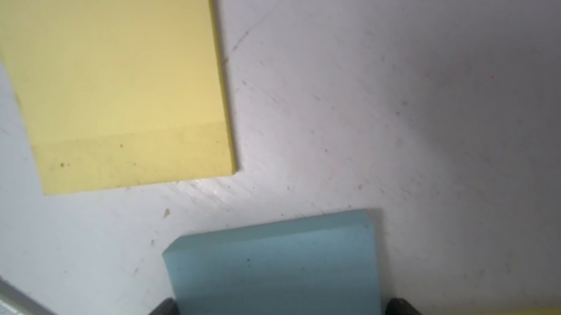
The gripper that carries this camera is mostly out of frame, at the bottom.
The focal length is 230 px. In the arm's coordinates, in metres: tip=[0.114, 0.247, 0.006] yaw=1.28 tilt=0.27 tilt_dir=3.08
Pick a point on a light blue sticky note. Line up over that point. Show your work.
Light blue sticky note: pixel (275, 286)
Spot straight below the gripper: (279, 312)
Gap right in the picture ~ -0.001 m
Gap up in the picture ~ 0.016 m
Picture right, in the arm's axes = (cos(yaw), sin(yaw)) = (cos(1.28), sin(1.28)) = (0.287, 0.958)
Picture up, in the arm's axes = (-sin(yaw), cos(yaw)) = (-0.958, 0.287)
Move = gap right * picture right + gap up * picture up = -0.001 * (0.287, 0.958) + 0.016 * (-0.958, 0.287) = (-0.016, 0.004) m
Goal = tip + move = (0.114, 0.247) + (-0.016, 0.004) = (0.098, 0.251) m
Length of the move = sqrt((-0.016)**2 + 0.004**2) = 0.016 m
Already lined up (within 0.02 m)? 0.016 < 0.02, so yes
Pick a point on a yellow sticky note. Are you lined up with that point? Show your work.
Yellow sticky note: pixel (106, 50)
Spot straight below the gripper: (279, 312)
Gap right in the picture ~ -0.061 m
Gap up in the picture ~ 0.095 m
Picture right, in the arm's axes = (cos(yaw), sin(yaw)) = (cos(1.28), sin(1.28)) = (0.287, 0.958)
Picture up, in the arm's axes = (-sin(yaw), cos(yaw)) = (-0.958, 0.287)
Move = gap right * picture right + gap up * picture up = -0.061 * (0.287, 0.958) + 0.095 * (-0.958, 0.287) = (-0.109, -0.031) m
Goal = tip + move = (0.114, 0.247) + (-0.109, -0.031) = (0.005, 0.216) m
Length of the move = sqrt((-0.109)**2 + (-0.031)**2) = 0.113 m
Lined up (within 0.02 m)? 0.113 >= 0.02, so no
